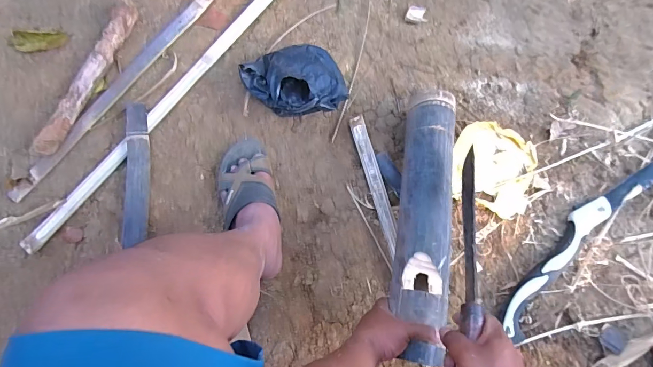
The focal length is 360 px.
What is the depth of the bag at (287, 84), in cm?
73.2
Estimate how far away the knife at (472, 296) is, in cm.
48.6
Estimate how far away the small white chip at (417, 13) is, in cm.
81.8
